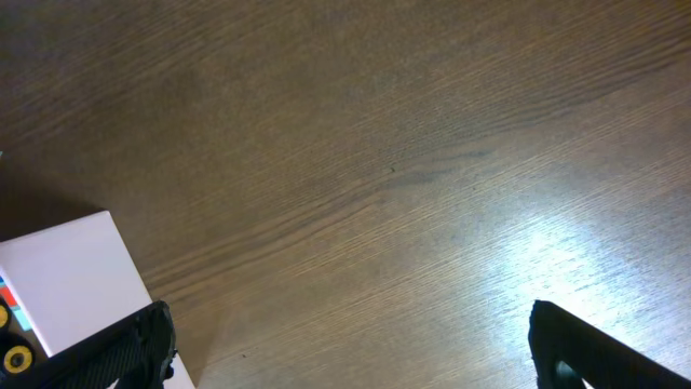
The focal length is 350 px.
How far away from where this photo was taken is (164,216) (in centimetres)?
30.0

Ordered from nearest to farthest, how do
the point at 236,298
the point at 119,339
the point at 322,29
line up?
the point at 119,339
the point at 322,29
the point at 236,298

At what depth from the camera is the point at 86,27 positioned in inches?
10.94

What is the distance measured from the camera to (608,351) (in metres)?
0.068

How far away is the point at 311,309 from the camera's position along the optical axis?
0.312 m

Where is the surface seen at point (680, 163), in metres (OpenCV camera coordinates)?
(0.287, -0.025, 0.295)

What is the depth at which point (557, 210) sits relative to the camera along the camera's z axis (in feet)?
0.985

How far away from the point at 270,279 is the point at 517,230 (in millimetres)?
220

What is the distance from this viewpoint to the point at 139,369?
0.269 ft

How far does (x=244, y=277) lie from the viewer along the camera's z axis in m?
0.308

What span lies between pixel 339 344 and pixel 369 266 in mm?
78

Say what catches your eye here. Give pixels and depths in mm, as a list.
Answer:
- container (65, 269): 236 mm

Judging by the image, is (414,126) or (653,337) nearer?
(414,126)

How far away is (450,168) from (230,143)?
18.5 cm

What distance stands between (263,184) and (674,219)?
0.356 meters

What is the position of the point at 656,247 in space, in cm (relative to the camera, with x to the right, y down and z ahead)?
(27.7, 4.8, 30.6)

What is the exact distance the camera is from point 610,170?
0.296 metres

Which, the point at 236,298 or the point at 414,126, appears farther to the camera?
the point at 236,298
